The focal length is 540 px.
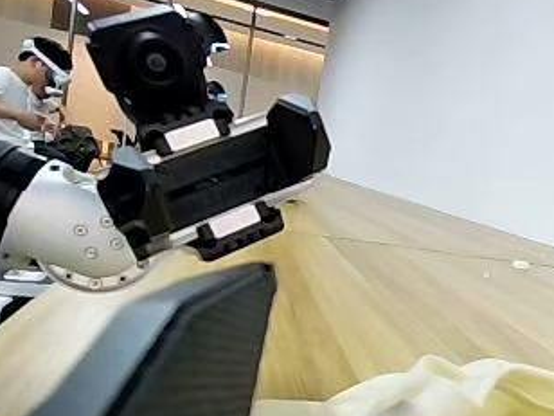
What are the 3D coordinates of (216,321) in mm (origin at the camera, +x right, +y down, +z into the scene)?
(-8, 16, 78)

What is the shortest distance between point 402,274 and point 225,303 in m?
0.649

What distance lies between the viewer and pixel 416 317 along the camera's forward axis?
51.9 centimetres

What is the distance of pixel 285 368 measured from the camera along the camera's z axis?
14.55 inches

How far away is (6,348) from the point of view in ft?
1.169

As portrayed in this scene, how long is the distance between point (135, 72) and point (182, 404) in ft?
0.725

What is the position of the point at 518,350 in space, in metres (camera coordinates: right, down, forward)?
(0.211, 0.125, 0.446)

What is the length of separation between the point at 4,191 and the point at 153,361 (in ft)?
0.935

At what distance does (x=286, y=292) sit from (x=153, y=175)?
365mm

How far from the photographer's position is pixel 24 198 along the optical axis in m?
0.318

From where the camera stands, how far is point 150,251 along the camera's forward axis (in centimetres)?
24.3

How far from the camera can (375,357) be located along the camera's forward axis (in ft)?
1.310

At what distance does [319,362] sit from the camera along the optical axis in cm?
38.0

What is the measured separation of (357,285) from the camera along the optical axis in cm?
62.1

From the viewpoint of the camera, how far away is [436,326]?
0.491 m

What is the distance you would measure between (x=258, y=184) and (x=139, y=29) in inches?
3.33

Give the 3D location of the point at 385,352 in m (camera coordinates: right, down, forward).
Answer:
(0.083, 0.112, 0.410)
